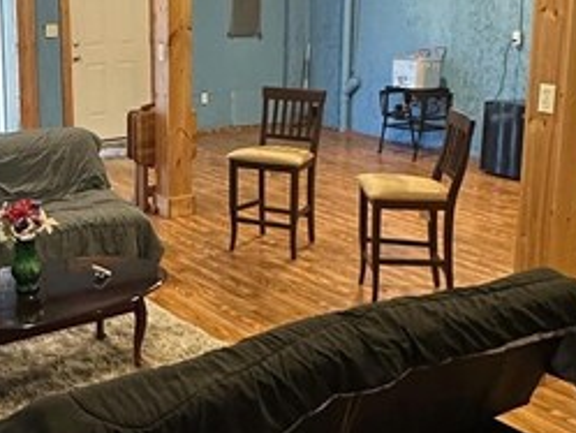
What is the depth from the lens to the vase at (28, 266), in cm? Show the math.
Edge pixels: (26, 239), (26, 302)
Physical size across the line of sight ≈ 24.3 cm
Size in the image = 302 − 239 = 63 px
Focal length ≈ 900 px
Depth = focal length × physical size ÷ size in the image = 900 × 24.3 ÷ 63 = 347.1 cm
